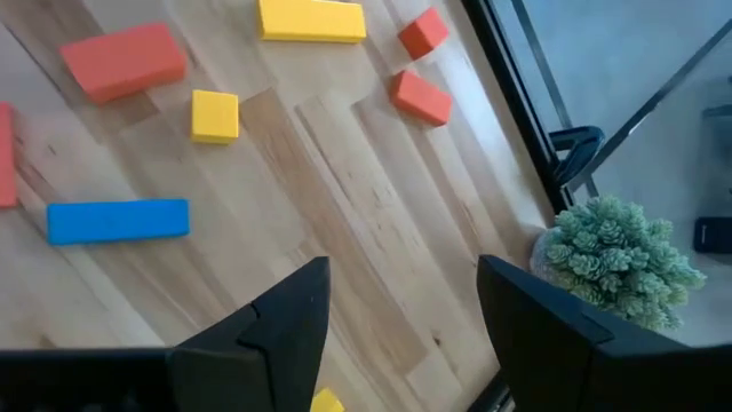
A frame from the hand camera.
jaws-to-yellow cube at column 214, row 116 translation: 0.119 m to the left, then 0.025 m up, then 0.160 m forward
the blue block depth from viewpoint: 0.243 m
sideways move to the blue block: 0.164 m to the left
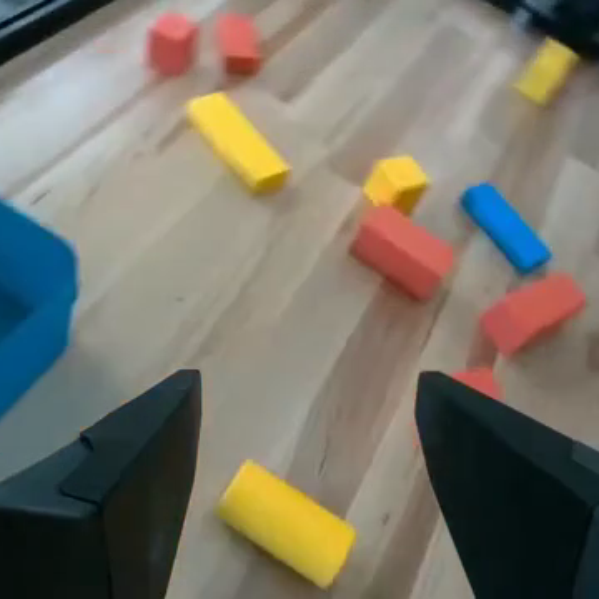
jaws-to-small yellow block at column 396, row 182 translation: 0.077 m to the right, then 0.007 m up, then 0.286 m forward
the blue block at column 490, row 210 depth from viewpoint: 0.404 m
sideways move to the red-orange block at column 396, row 248: 0.070 m to the right
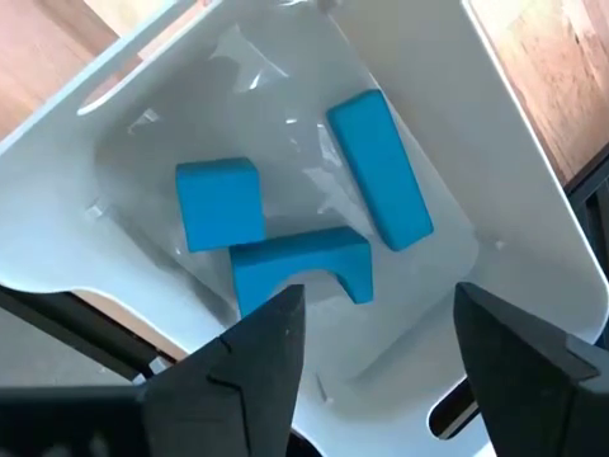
jaws-to-blue block at column 360, row 121 translation: 0.004 m to the left, then 0.037 m up, then 0.089 m forward
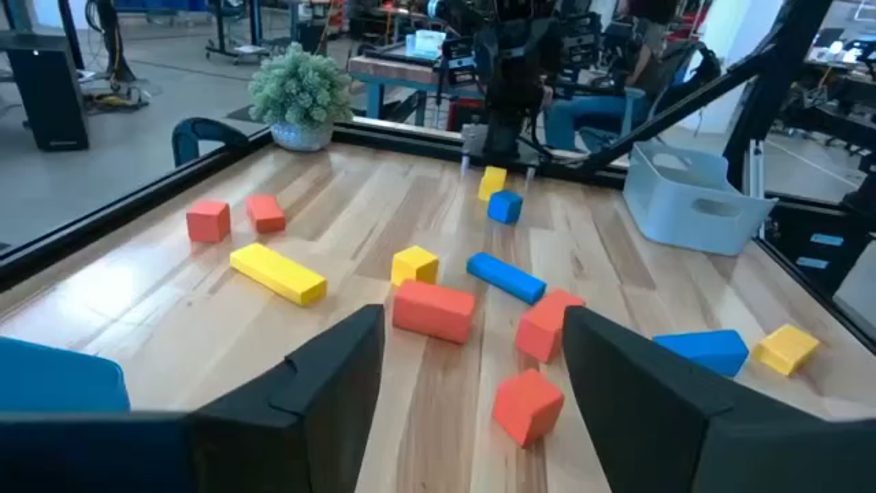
jaws-to-red-orange block at column 527, row 404 translation: 0.042 m to the right, then 0.123 m down, then 0.123 m forward
